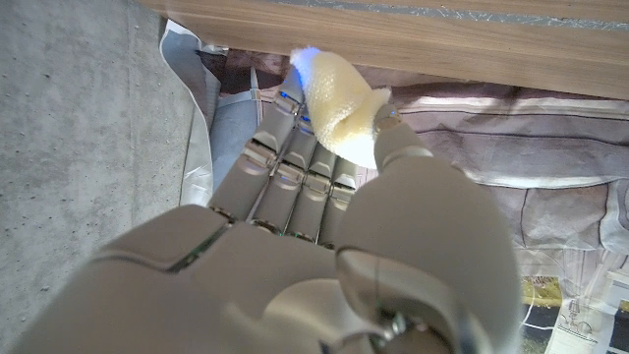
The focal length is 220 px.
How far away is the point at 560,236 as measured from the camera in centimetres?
55.5

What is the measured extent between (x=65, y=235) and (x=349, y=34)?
58.3 cm

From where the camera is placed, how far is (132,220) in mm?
486

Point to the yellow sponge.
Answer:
(338, 108)

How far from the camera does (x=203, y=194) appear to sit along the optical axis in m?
0.599

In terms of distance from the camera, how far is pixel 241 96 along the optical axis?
0.576m

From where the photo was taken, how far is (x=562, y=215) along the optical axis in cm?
54.9

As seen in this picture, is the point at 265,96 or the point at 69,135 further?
the point at 265,96

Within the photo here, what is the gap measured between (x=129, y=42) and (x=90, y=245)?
36.2cm

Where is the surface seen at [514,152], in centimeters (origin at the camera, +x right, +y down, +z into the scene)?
(48.7, -7.2, 54.2)

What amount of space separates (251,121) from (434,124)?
47.9 centimetres

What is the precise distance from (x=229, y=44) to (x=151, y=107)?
0.233 metres

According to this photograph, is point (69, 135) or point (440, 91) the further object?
point (440, 91)

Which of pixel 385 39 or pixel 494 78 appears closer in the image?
pixel 385 39

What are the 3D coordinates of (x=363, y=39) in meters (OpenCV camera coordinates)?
(0.080, -0.240, 0.392)

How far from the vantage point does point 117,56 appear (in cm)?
39.8

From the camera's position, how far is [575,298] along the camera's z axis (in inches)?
21.92

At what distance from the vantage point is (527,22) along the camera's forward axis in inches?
10.51
